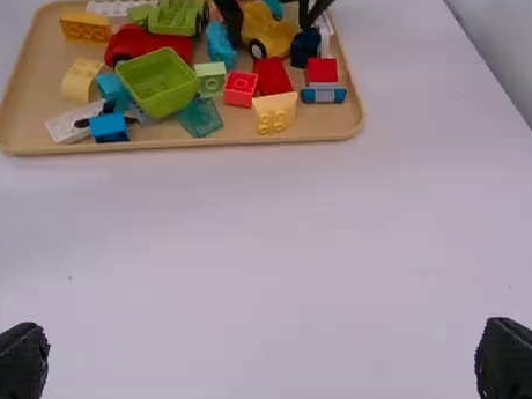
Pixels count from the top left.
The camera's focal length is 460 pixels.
1. Operator question: is the green open box at column 159, row 83 on the right of the gripper?
(A) Yes (B) No
B
2. Compute the distance from the fingertips to the pale yellow block at column 275, row 112.
(A) 74.9 centimeters (B) 151.0 centimeters (C) 37.2 centimeters (D) 18.4 centimeters
C
3. How far is the green open box at column 159, row 83 beyond where the jaws currently end, along the gripper axis?
(A) 40.1 centimeters (B) 60.5 centimeters (C) 91.4 centimeters
A
